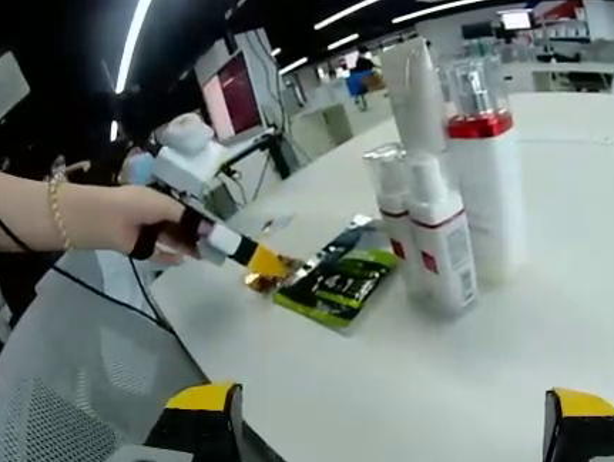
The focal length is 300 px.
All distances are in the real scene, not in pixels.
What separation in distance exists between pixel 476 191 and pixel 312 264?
21.3 centimetres

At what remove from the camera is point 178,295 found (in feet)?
1.504

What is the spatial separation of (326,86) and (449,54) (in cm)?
302.4

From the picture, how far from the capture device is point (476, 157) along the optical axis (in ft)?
0.516

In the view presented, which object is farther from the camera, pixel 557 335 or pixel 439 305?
pixel 439 305

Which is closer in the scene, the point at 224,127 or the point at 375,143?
the point at 375,143

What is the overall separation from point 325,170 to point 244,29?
5.261 metres

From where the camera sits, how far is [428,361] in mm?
174

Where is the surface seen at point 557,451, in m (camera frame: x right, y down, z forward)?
(0.065, 0.062, 0.044)

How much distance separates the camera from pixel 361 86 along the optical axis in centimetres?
295.9

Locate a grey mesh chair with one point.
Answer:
(63, 431)

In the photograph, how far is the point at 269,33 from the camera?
15.757 feet

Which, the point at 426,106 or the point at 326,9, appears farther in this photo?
the point at 326,9

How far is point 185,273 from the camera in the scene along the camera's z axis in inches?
20.99

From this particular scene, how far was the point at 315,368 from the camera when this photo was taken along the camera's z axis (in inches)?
8.44

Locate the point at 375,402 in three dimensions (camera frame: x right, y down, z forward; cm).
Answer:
(3.9, 10.9, 16.6)

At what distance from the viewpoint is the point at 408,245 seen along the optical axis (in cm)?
19.5

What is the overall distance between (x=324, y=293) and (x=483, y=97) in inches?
8.58
